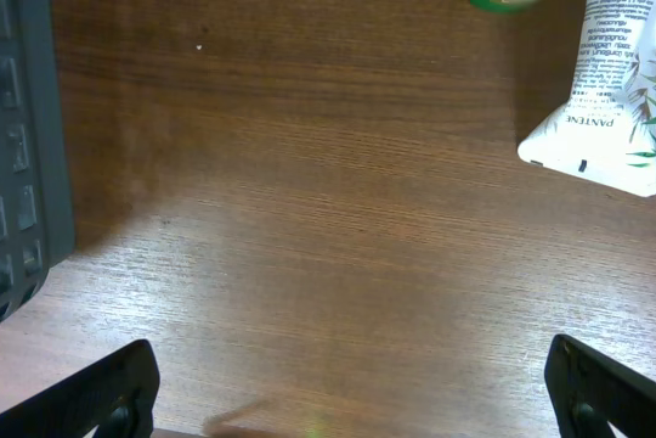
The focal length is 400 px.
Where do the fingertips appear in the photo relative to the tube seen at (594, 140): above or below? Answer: below
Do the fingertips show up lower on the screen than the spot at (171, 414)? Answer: no
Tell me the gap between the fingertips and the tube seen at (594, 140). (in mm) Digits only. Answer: 184
